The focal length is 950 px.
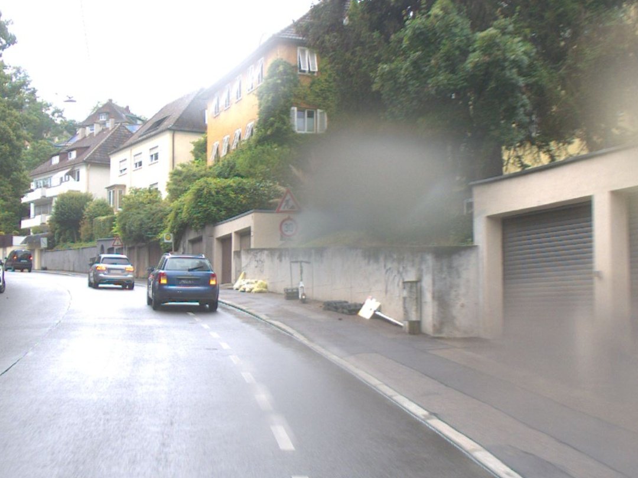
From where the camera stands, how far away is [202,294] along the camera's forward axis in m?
24.2

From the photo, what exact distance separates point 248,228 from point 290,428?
33.7 metres

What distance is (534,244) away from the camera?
1652 centimetres

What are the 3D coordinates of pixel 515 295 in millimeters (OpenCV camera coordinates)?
(3431, 956, 16865)

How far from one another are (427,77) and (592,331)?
6911mm

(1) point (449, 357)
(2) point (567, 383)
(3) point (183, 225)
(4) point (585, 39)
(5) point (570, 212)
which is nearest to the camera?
(2) point (567, 383)

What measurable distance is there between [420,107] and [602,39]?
14.4 ft

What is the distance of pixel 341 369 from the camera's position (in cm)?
1315

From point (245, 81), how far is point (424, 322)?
43.2 m

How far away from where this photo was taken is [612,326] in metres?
14.2

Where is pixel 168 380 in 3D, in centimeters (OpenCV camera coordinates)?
(-182, 164, 1143)

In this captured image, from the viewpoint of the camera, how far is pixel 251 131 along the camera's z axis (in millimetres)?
57657

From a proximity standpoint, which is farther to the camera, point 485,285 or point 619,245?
point 485,285

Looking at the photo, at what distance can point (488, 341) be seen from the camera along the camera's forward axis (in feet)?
53.1

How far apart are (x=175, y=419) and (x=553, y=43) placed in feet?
64.8

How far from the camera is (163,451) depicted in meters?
7.47

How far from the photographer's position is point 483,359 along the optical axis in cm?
1382

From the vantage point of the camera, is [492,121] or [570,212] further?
[492,121]

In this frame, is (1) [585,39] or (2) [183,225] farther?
(2) [183,225]

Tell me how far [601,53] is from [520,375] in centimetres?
1176

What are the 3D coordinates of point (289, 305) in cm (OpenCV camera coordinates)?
(-80, 170, 2546)

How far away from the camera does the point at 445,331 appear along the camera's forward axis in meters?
17.3

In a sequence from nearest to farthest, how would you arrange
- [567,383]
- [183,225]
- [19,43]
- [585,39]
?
1. [567,383]
2. [585,39]
3. [19,43]
4. [183,225]
